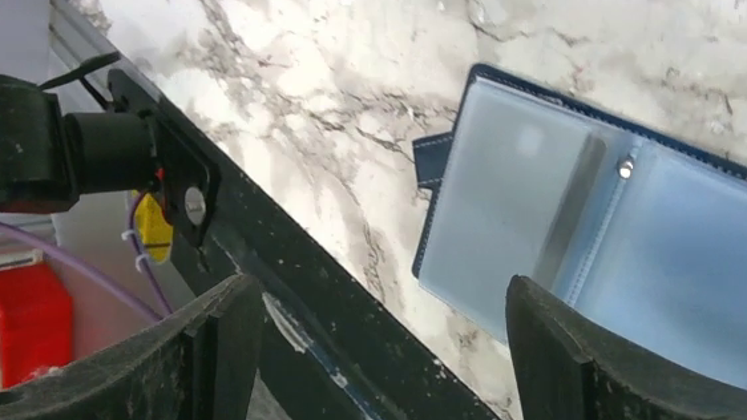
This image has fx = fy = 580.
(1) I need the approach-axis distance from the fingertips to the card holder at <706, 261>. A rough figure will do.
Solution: 0.02 m
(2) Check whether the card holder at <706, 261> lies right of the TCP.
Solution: yes
